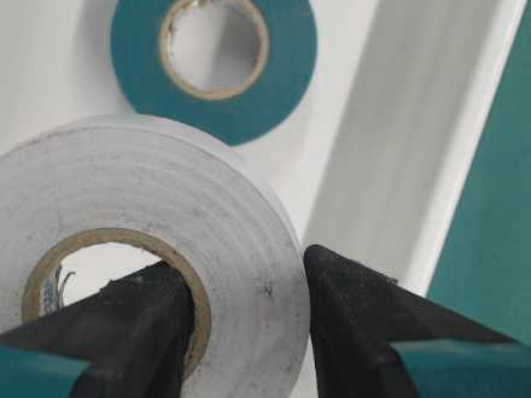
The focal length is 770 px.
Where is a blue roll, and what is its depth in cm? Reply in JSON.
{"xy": [235, 118], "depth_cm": 26.7}
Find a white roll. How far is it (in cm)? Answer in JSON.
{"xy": [147, 179], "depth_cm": 13.3}
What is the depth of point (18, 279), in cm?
13.6
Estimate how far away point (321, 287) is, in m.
0.136
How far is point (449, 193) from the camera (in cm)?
25.4
